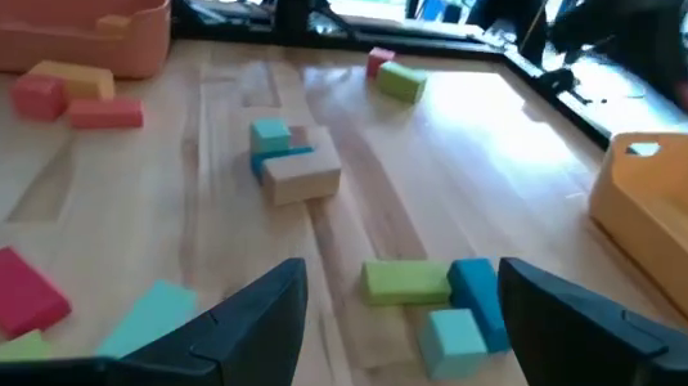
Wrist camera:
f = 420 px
Query: one word, left or right: which side of the red block at pixel column 23, row 304 is the small teal cube-shaped block at pixel column 453, row 345 on in the picture?
Result: right
Query: Moving right, would the gripper be retreating from the tan block at pixel column 90, row 80? (yes/no)
Result: yes
Query: Assuming the small teal cube-shaped block at pixel column 453, row 345 stays put, should the tan block at pixel column 90, row 80 be carried down or up in the picture to reach it?
Result: down
Query: When the red block at pixel column 23, row 304 is moved to the tan block at pixel column 90, row 80, is the motion up or down in the image?
Result: up
Query: Would getting the red block at pixel column 23, row 304 to the tan block at pixel column 90, row 80 involve moving it closer to the camera or farther from the camera?
Result: farther
